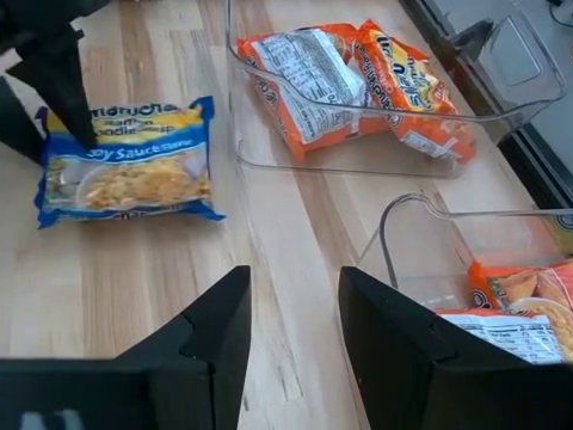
| far object pixel (x=491, y=71) vs pixel (x=270, y=209) | pixel (x=491, y=71) |
| pixel (x=396, y=298)-to-pixel (x=567, y=330) depth gap (cm) | 19 |
| pixel (x=337, y=148) range from camera (cm) | 38 |
| distance from pixel (x=270, y=209) to pixel (x=396, y=298) (cm) | 25 |
| distance camera to pixel (x=324, y=227) (cm) | 33 |
| distance from camera to pixel (x=260, y=212) (cm) | 33 |
| distance from pixel (x=567, y=330) to pixel (x=337, y=148) (cm) | 23 |
